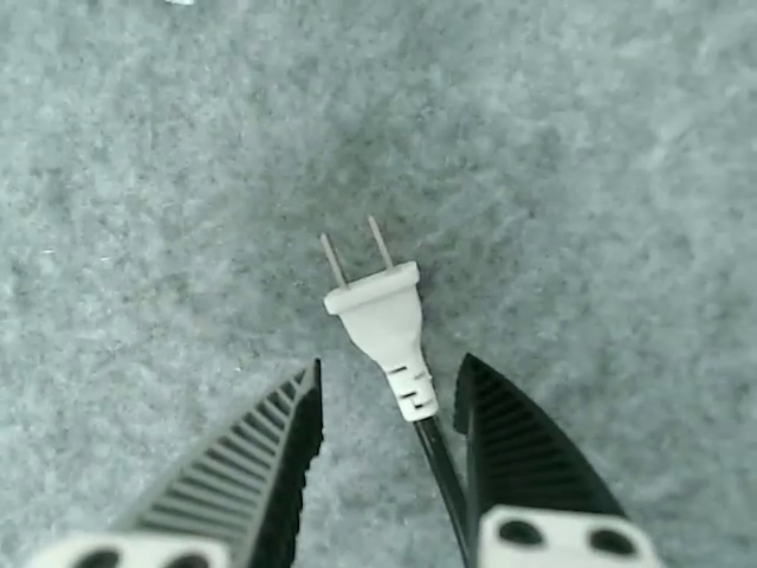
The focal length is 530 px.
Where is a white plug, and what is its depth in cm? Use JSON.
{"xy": [376, 307], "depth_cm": 13.9}
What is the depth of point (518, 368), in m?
0.143
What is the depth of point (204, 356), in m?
0.156
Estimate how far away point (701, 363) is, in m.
0.135
